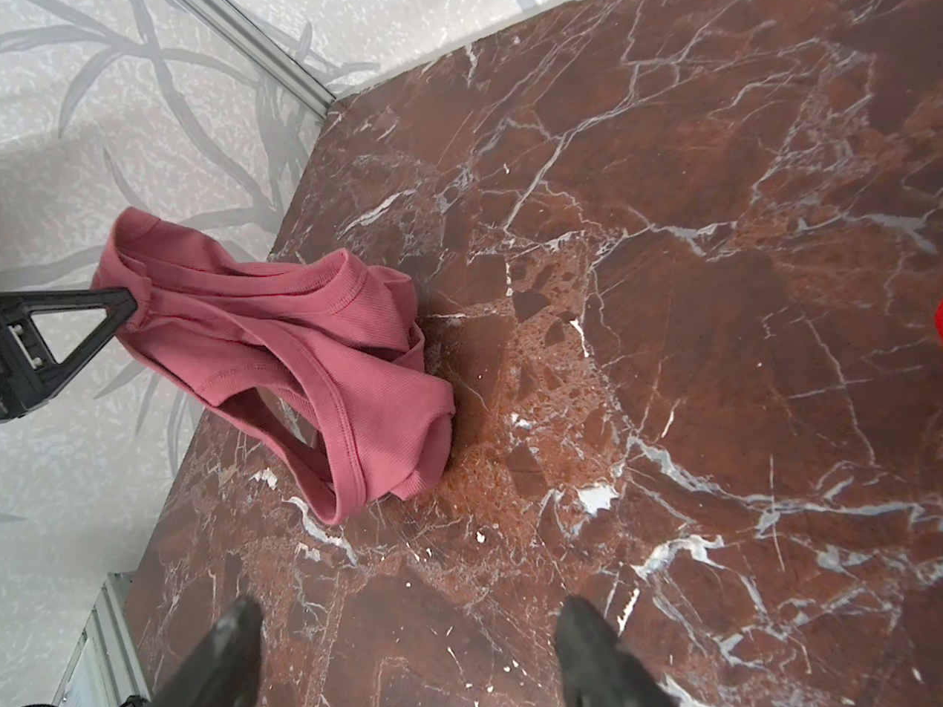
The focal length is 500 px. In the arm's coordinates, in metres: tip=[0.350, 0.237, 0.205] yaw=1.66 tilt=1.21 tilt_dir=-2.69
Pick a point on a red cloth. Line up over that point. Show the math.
Red cloth: pixel (313, 333)
Going straight down, the gripper lands at: (718, 656)
Offset right in the picture ≈ -0.181 m
Offset up in the picture ≈ 0.195 m
Picture right, in the arm's axes = (cos(yaw), sin(yaw)) = (cos(1.66), sin(1.66)) = (-0.089, 0.996)
Picture up, in the arm's axes = (-sin(yaw), cos(yaw)) = (-0.996, -0.089)
Move = offset right × picture right + offset up × picture up = -0.181 × (-0.089, 0.996) + 0.195 × (-0.996, -0.089) = (-0.178, -0.198) m
Target = tip + move = (0.350, 0.237) + (-0.178, -0.198) = (0.172, 0.039) m
Length of the move = √((-0.178)² + (-0.198)²) = 0.266 m
Lined up to begin with (within 0.02 m)? 0.266 ≥ 0.02, so no
